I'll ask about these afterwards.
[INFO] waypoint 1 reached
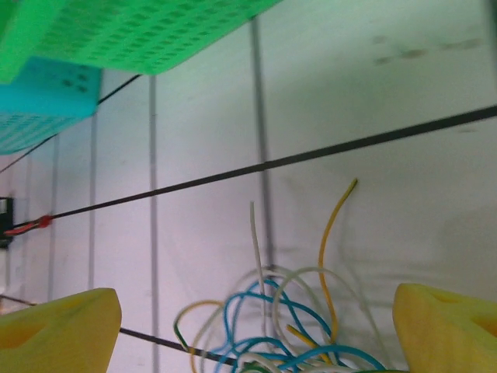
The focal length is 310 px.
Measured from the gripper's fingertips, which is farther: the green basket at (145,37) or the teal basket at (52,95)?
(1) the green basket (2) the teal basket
2
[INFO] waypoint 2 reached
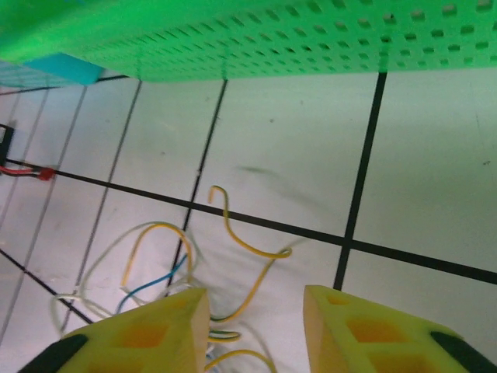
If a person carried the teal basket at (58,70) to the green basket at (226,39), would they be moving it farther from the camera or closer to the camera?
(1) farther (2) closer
2
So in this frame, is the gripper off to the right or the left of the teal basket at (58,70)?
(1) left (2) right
2
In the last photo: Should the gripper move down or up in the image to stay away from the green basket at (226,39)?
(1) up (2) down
2
